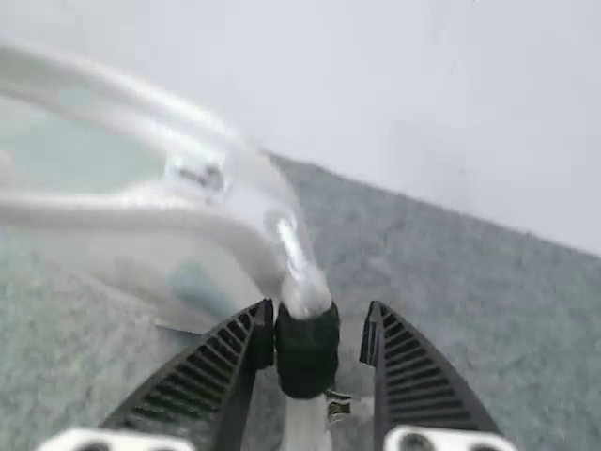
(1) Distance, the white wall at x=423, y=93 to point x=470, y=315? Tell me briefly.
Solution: 17.7 cm
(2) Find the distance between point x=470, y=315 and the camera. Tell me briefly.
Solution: 28.6 cm or so.
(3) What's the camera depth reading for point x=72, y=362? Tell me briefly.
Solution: That's 25.5 cm.
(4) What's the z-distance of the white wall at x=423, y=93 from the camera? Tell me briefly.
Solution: About 34.3 cm from the camera.
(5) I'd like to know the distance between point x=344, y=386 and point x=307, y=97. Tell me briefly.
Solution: ~26.9 cm
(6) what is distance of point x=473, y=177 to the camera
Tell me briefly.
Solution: Maybe 35.3 cm.
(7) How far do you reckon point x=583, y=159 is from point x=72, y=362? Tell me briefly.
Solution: Around 36.6 cm.
